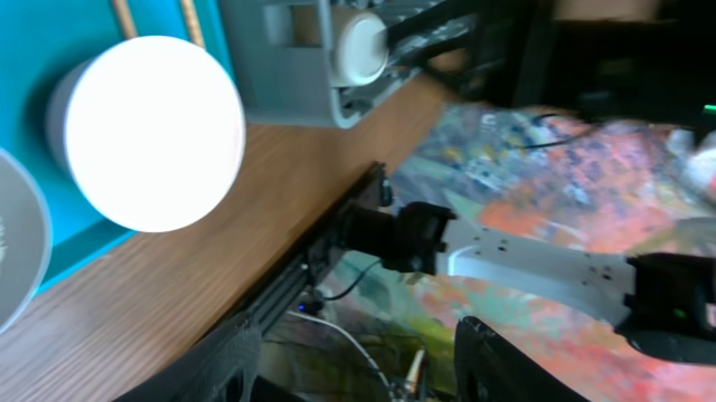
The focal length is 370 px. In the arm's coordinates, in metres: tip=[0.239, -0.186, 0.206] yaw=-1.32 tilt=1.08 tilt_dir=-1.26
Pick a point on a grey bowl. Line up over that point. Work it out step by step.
Grey bowl: pixel (26, 238)
Going straight down, the gripper lands at: (25, 197)
Gap right in the image ≈ -0.005 m
Gap up in the image ≈ -0.019 m
Image right, in the arm's axes = (cos(yaw), sin(yaw)) = (cos(-1.32), sin(-1.32)) = (0.248, -0.969)
Image up, in the arm's axes = (-sin(yaw), cos(yaw)) = (0.969, 0.248)
Move = gap right · image right + gap up · image up = -0.005 · (0.248, -0.969) + (-0.019) · (0.969, 0.248) = (-0.020, 0.000) m
New position = tip + move = (0.239, -0.186) + (-0.020, 0.000) = (0.219, -0.186) m
Length of the move = √((-0.020)² + 0.000²) = 0.02000 m
Already lined up (within 0.02 m)? 0.02000 ≥ 0.02, so no
